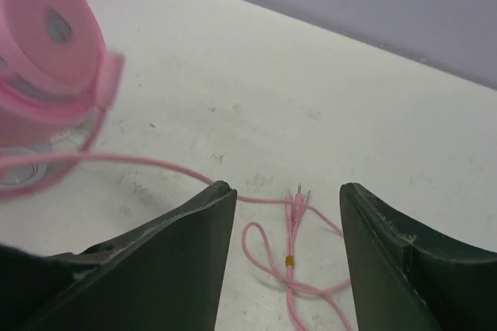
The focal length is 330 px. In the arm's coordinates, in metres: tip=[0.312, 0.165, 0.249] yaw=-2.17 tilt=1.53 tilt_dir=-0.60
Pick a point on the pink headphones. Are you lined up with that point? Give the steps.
Pink headphones: at (47, 68)
Where the gripper would land, going straight down: (291, 308)
Error right in the image ≈ -0.120 m
Error up in the image ≈ 0.054 m
Image right, in the arm's axes = (cos(yaw), sin(yaw)) = (cos(-2.17), sin(-2.17)) = (-0.564, -0.826)
Image up, in the arm's axes = (-sin(yaw), cos(yaw)) = (0.826, -0.564)
Move = error right × image right + error up × image up = -0.120 × (-0.564, -0.826) + 0.054 × (0.826, -0.564) = (0.112, 0.069) m
Target = tip + move = (0.312, 0.165) + (0.112, 0.069) = (0.424, 0.234) m
Distance to move = √(0.112² + 0.069²) = 0.132 m
Lined up (within 0.02 m)? 0.132 ≥ 0.02, so no
